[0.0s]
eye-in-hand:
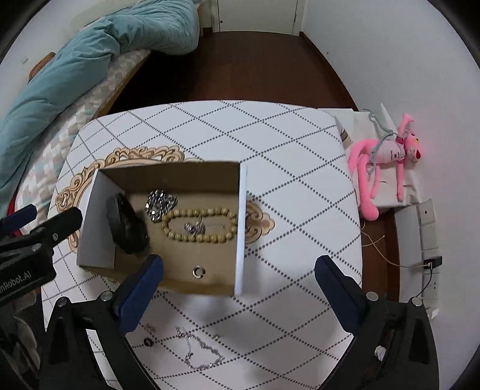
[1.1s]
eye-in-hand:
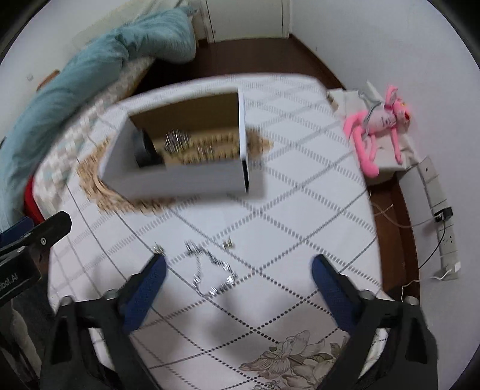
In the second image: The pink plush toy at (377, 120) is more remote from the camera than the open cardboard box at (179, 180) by 12.0 in.
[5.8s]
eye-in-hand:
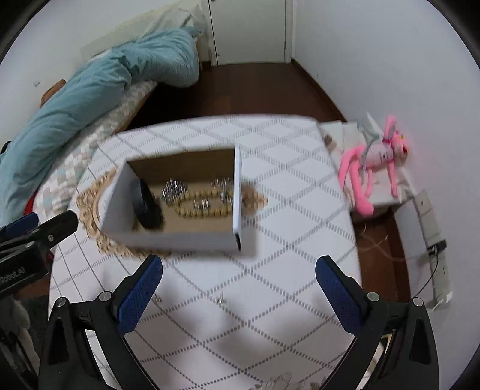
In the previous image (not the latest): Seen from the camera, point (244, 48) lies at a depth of 52.8 in.
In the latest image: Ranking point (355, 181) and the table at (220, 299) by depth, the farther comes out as point (355, 181).
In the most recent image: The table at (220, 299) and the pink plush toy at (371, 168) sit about 28.6 in from each other.
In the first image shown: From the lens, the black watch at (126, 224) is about 7.1 in away.
